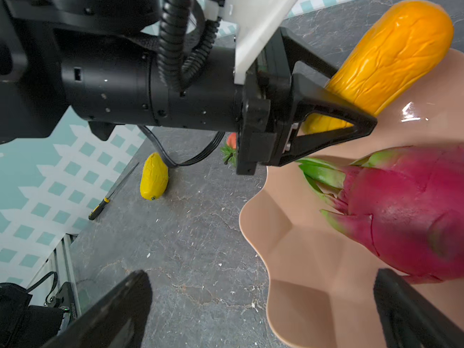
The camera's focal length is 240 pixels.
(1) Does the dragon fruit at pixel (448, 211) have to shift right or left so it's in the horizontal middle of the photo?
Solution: left
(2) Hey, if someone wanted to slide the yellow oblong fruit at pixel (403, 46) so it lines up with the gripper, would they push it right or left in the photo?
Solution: left
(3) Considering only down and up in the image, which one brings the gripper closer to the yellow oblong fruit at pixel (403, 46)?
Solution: up
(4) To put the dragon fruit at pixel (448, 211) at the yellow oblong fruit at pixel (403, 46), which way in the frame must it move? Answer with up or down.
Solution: up
